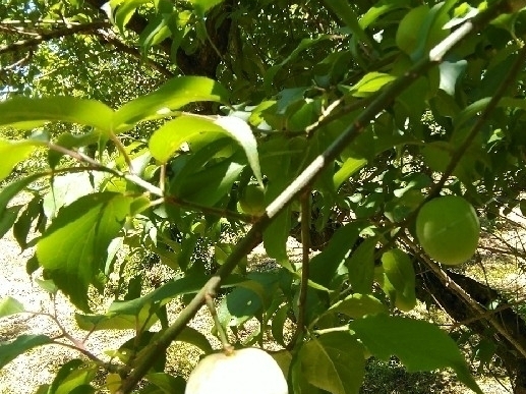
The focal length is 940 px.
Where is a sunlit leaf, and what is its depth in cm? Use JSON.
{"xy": [81, 241], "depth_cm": 36.3}
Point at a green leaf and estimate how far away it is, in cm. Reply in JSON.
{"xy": [413, 345], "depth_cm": 35.0}
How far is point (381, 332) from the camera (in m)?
0.357
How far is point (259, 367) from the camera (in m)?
0.318
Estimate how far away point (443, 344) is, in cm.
34.9
